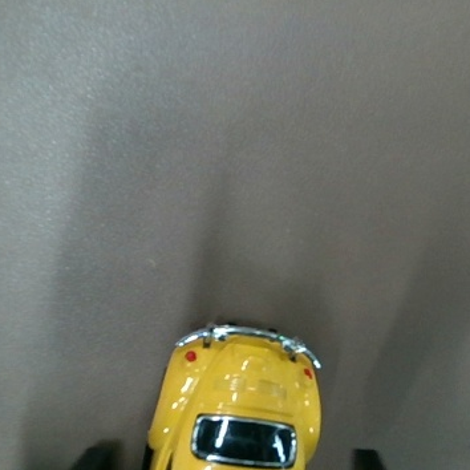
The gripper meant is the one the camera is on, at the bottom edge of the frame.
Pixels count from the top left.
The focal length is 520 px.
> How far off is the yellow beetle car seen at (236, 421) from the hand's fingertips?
50 millimetres
